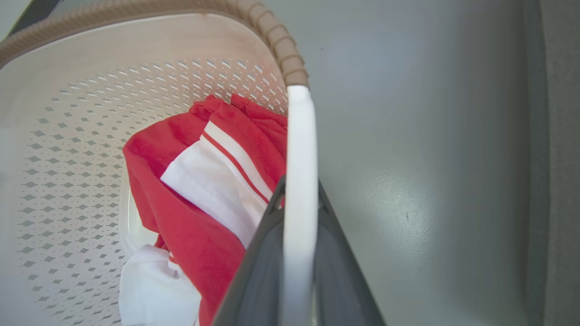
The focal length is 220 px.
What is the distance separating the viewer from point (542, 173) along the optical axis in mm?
166

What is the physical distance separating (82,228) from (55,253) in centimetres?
3.6

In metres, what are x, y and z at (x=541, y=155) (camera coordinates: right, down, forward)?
(0.198, -0.006, 0.168)

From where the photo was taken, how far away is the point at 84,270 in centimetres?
23.2

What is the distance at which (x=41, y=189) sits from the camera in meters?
0.217

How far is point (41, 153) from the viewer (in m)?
0.205

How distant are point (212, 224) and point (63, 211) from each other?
20.5 cm

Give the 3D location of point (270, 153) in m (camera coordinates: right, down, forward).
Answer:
(-0.017, -0.008, 0.194)

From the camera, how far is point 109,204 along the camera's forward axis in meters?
0.279

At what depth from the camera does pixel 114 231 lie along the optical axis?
0.277 m

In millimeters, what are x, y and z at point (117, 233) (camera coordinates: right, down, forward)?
(-222, 91, 279)

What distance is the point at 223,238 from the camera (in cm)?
16.3

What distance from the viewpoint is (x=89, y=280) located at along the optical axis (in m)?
0.225

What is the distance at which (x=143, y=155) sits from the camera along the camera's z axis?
18.4 cm

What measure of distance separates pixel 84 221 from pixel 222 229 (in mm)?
211
